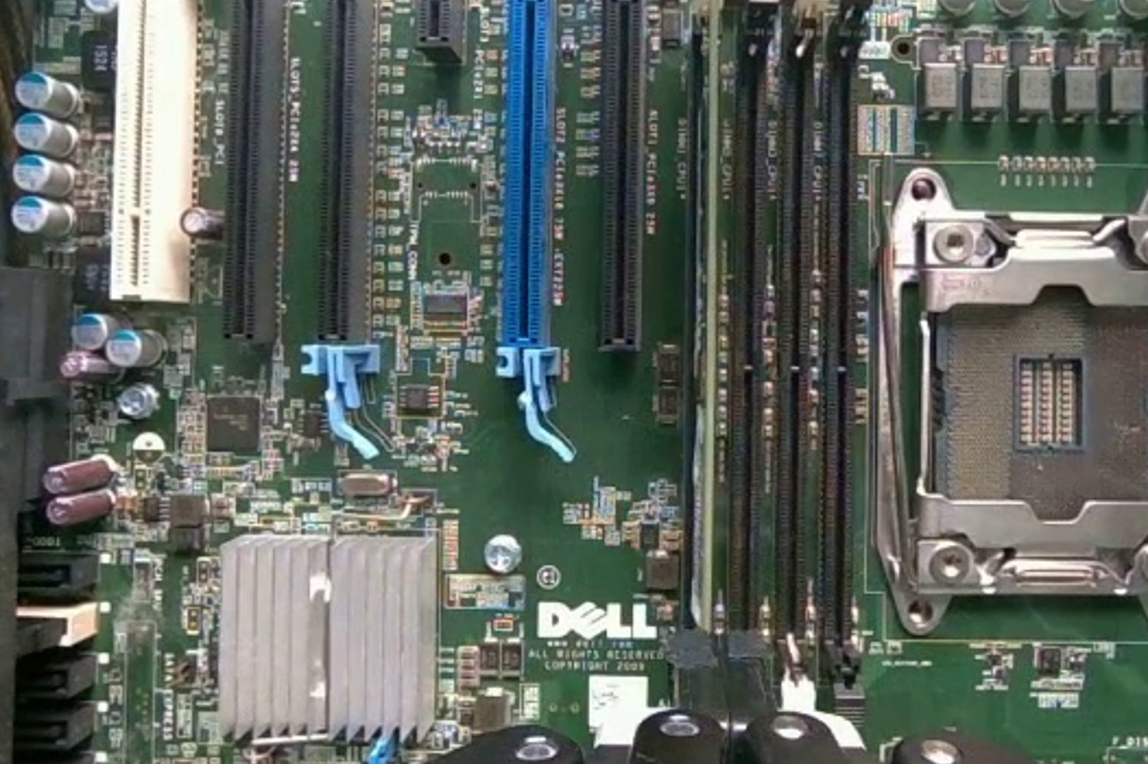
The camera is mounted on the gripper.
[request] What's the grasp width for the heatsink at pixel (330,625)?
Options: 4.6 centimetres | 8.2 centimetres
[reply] 4.6 centimetres
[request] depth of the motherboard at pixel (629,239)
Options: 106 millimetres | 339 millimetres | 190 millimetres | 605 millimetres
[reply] 190 millimetres
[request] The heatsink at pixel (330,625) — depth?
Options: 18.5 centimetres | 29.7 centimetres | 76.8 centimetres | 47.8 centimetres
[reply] 18.5 centimetres
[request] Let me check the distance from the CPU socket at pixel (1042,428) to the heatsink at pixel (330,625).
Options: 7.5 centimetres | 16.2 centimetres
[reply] 16.2 centimetres
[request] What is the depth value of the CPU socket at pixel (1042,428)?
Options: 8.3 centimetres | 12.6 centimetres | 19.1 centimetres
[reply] 19.1 centimetres
